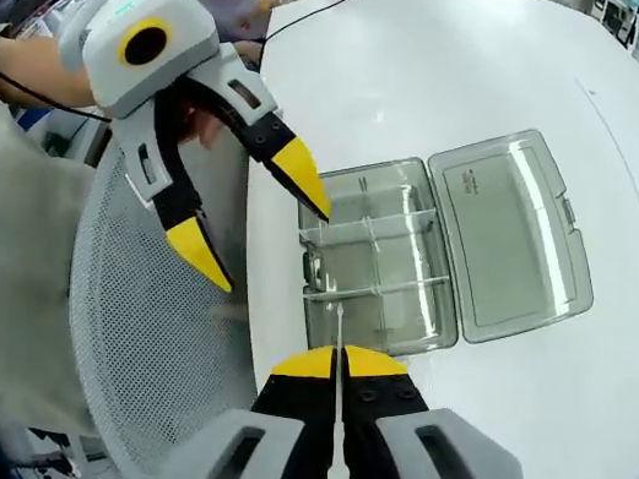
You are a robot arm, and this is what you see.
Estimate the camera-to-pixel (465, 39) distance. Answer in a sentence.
Pixel (465, 39) lies at roughly 29.4 cm from the camera.
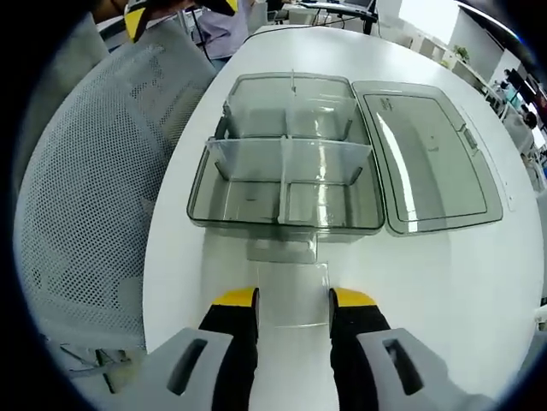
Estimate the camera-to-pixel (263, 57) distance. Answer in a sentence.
Pixel (263, 57) lies at roughly 26.4 cm from the camera.
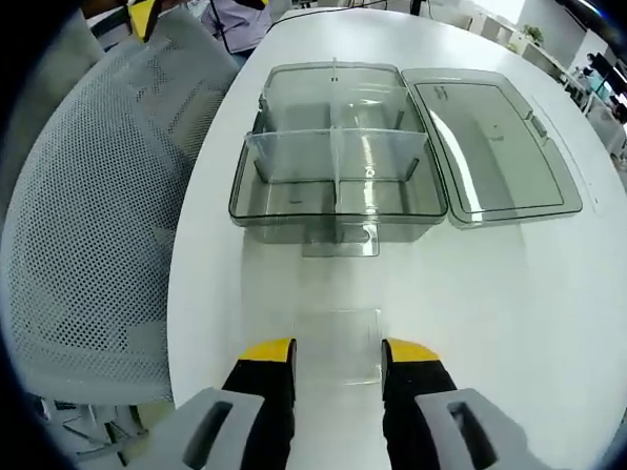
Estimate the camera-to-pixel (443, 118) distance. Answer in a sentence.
Pixel (443, 118) lies at roughly 13.7 cm from the camera.
